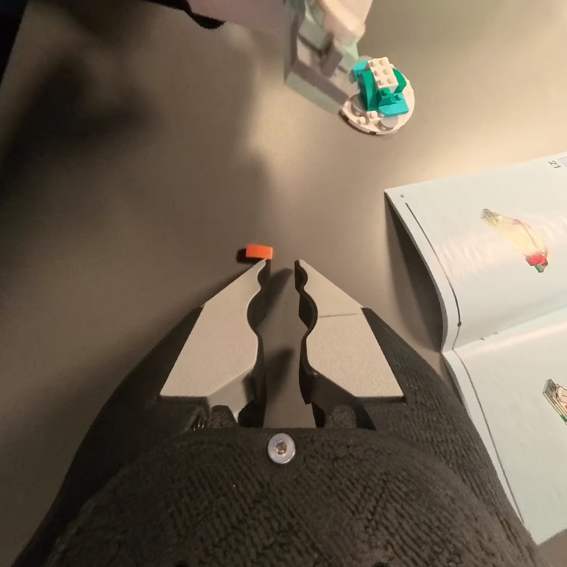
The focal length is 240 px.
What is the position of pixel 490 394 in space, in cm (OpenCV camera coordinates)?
(13.7, 7.4, 15.8)

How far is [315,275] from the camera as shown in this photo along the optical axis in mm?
116

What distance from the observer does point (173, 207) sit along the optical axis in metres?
0.155

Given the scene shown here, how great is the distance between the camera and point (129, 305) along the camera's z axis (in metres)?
0.142

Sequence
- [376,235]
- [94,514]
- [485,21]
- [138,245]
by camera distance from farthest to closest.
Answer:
[485,21] → [376,235] → [138,245] → [94,514]

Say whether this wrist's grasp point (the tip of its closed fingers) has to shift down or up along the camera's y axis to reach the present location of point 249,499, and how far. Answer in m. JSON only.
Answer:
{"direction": "down", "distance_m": 0.053}

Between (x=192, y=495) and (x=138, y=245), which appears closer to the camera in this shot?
(x=192, y=495)

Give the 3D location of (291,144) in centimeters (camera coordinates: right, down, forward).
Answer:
(0.6, -10.2, 17.4)

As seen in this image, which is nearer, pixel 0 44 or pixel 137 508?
pixel 137 508

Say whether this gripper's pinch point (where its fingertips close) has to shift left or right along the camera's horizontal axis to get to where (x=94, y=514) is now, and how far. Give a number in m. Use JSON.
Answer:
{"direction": "left", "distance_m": 0.033}

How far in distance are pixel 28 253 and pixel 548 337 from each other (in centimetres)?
34.3

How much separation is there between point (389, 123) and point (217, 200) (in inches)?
5.58

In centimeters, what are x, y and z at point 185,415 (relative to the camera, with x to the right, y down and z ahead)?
(-2.5, 3.3, 6.0)

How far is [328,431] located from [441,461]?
2.5 cm

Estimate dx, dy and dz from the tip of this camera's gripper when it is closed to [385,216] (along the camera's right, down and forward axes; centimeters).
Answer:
(7.5, -3.6, 2.1)

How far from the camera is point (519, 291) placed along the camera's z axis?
15.9 cm

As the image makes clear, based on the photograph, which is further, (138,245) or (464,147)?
(464,147)

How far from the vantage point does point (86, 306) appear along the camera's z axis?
0.138 meters

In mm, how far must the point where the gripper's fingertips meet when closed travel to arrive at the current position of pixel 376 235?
72

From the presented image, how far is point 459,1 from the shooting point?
21.8 cm

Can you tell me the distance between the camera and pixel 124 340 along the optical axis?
0.454ft

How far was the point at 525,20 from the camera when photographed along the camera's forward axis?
0.226 m

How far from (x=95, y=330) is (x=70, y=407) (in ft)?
0.137

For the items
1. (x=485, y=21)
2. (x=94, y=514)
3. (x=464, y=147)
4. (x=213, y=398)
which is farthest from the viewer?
(x=485, y=21)

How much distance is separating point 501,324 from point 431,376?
0.145 m

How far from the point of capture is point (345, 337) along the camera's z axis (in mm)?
82

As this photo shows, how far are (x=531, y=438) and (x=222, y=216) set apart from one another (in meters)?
0.252
